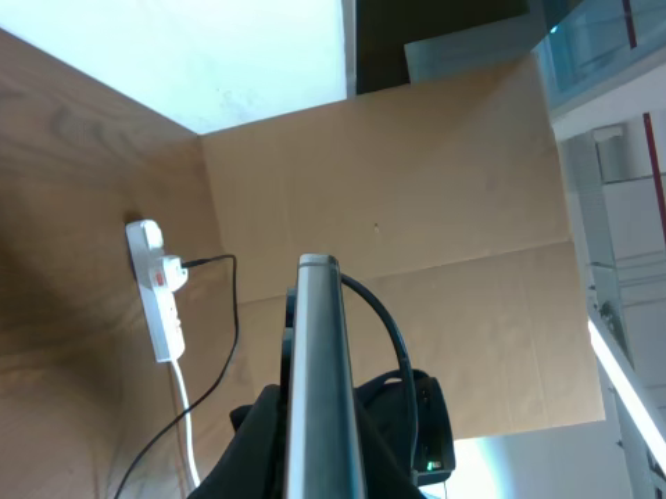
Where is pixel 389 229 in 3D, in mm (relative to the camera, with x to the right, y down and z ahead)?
(124, -45, 1022)

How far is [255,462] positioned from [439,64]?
1.049m

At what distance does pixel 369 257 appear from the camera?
3.380 feet

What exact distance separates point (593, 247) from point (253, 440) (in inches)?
136.78

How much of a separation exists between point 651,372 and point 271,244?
2.810m

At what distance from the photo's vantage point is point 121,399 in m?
0.532

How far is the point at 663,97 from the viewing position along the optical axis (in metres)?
2.422

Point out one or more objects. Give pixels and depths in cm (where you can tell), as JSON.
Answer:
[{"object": "socket", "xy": [158, 290], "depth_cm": 61.7}, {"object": "phone", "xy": [315, 362]}, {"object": "brown cardboard wall", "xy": [419, 196], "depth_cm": 100.9}]

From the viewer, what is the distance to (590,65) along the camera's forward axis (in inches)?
116.17

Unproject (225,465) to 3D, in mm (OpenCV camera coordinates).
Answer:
(-15, 30, 62)

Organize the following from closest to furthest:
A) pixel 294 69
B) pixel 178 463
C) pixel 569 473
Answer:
pixel 178 463
pixel 294 69
pixel 569 473

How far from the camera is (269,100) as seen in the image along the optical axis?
0.898 metres

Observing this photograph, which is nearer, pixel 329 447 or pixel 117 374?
pixel 329 447

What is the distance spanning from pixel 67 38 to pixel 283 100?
472 mm

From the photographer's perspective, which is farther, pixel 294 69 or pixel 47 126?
pixel 294 69

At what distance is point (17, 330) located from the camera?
1.284 feet

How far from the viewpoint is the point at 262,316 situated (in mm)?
1060

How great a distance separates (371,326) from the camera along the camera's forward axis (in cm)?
103.3
